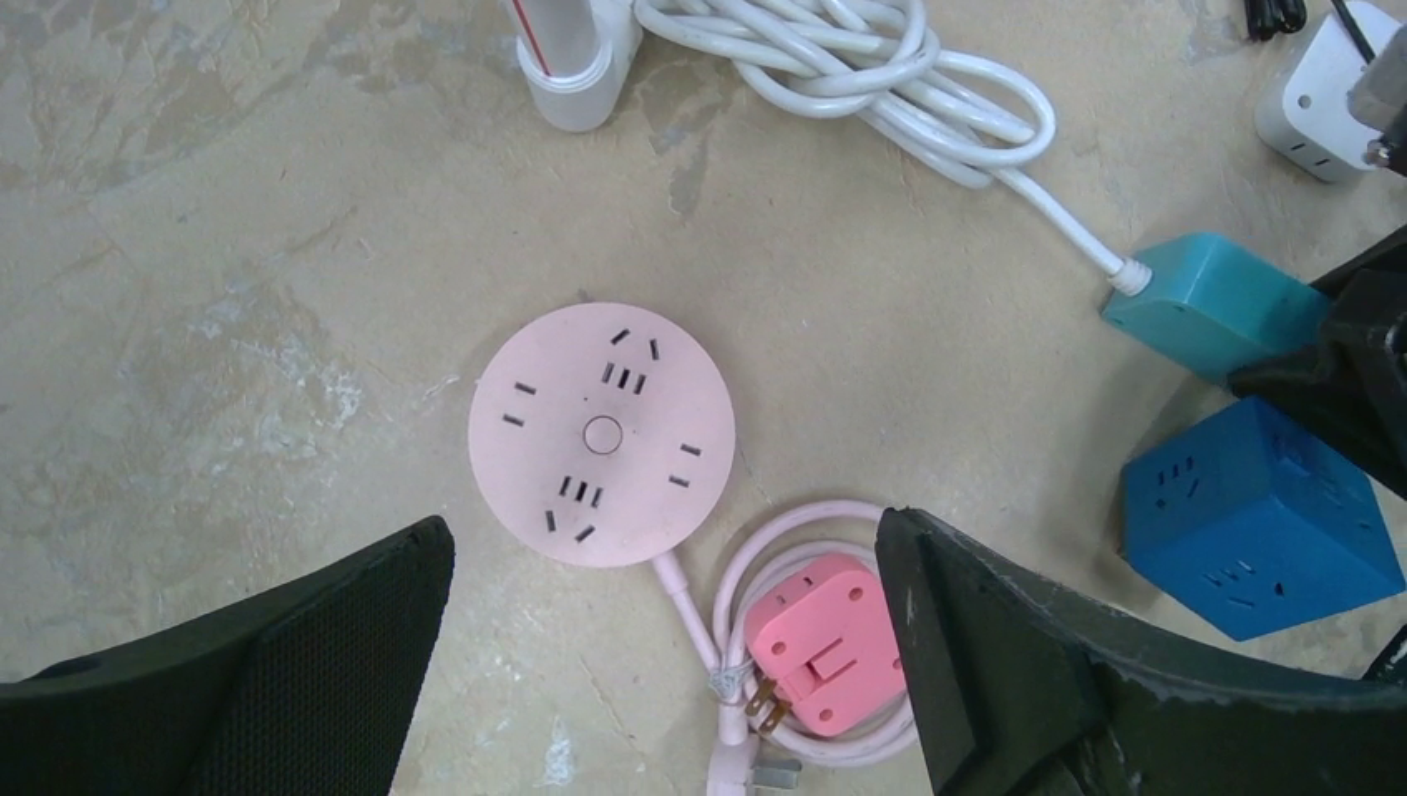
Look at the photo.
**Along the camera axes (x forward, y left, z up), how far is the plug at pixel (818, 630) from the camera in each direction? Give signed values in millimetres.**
(274, -40, -87)

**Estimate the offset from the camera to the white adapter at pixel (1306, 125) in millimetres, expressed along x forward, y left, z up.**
(302, -253, 119)

